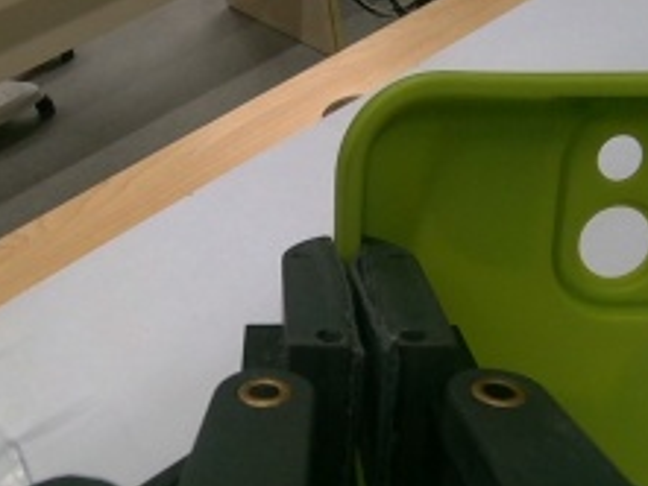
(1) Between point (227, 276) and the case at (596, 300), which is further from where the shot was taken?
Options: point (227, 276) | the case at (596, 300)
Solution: point (227, 276)
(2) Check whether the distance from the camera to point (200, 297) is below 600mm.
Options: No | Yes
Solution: Yes
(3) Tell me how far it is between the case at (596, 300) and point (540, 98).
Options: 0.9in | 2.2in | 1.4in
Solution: 1.4in
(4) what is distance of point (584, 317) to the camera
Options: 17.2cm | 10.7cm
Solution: 10.7cm
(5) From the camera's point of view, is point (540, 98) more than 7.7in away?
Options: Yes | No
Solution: No
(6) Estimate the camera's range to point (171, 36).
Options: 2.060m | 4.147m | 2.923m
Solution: 2.060m
